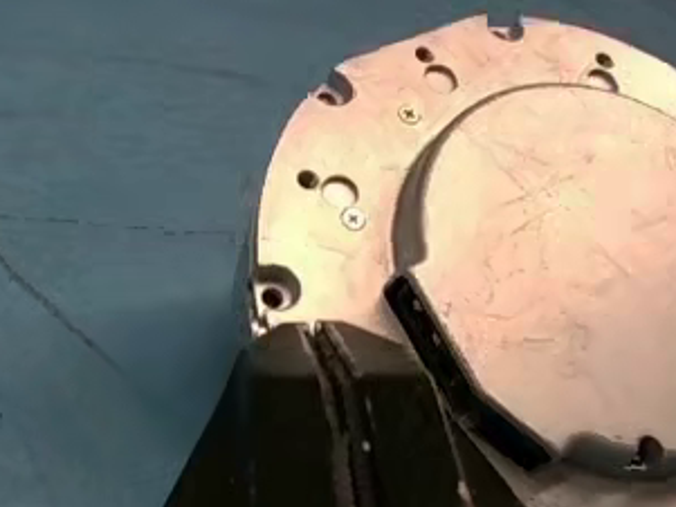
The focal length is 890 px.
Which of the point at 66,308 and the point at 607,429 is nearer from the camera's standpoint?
the point at 607,429

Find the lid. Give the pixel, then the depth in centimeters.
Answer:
[607,279], 12.2 centimeters

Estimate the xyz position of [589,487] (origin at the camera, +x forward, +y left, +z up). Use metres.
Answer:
(0.113, -0.031, -0.030)

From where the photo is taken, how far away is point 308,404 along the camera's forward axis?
7.6cm

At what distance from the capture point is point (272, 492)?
66 mm

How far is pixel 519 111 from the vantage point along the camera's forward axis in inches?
5.24

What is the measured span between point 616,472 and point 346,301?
0.130 ft

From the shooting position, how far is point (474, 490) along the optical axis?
0.07 metres

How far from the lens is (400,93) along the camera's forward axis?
136mm

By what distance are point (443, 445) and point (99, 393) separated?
74mm

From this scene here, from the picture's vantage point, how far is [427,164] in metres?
0.12

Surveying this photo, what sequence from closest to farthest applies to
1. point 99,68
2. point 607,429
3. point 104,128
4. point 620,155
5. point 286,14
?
1. point 607,429
2. point 620,155
3. point 104,128
4. point 99,68
5. point 286,14

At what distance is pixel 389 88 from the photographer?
0.447 ft

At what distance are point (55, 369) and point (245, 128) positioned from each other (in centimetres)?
10.9

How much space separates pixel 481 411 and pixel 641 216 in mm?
40

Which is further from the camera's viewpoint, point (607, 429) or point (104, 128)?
point (104, 128)

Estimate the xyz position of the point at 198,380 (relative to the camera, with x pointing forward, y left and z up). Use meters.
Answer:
(0.142, 0.023, -0.021)

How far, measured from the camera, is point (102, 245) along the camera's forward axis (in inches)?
6.40
